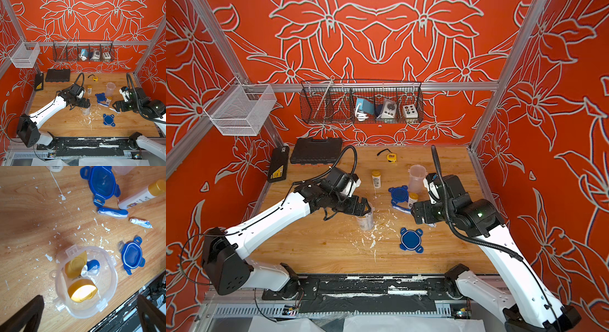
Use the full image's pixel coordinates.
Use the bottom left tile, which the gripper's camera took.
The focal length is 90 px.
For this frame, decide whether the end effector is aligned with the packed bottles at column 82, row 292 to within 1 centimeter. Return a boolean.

false

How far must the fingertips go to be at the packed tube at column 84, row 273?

4.3 centimeters

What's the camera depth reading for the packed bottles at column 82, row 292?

12.6 centimeters

